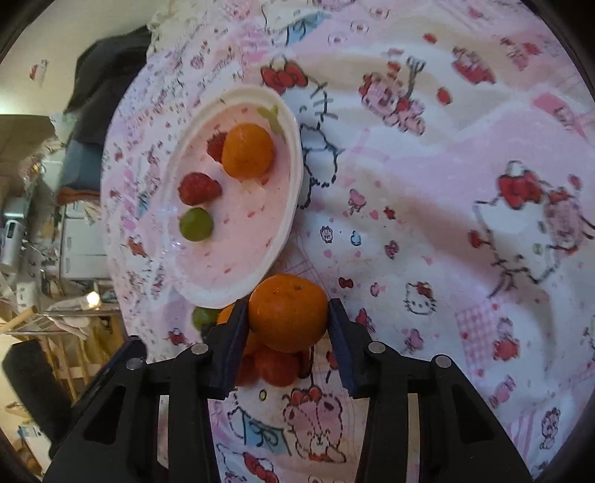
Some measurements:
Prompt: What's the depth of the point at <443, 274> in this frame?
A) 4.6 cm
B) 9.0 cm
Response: B

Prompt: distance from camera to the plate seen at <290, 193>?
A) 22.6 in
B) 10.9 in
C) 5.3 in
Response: C

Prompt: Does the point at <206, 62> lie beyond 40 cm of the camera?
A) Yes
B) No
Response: B

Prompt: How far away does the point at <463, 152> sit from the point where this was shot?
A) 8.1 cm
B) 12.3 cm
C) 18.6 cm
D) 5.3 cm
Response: A

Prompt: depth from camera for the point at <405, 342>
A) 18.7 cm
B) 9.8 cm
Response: B

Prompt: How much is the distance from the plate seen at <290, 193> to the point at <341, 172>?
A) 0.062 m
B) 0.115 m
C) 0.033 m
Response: C

